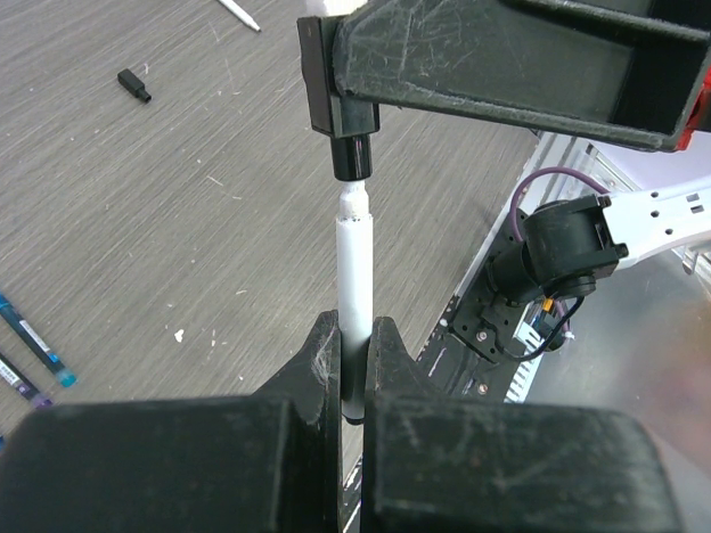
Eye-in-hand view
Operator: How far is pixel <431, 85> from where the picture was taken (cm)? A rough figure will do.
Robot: 9 cm
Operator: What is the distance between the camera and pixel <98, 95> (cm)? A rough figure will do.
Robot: 42 cm
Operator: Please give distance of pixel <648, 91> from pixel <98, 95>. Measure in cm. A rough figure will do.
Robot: 46 cm
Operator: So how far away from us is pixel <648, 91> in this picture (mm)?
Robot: 103 mm
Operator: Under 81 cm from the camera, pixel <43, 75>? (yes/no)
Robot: Yes
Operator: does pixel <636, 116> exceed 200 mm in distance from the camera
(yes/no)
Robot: No
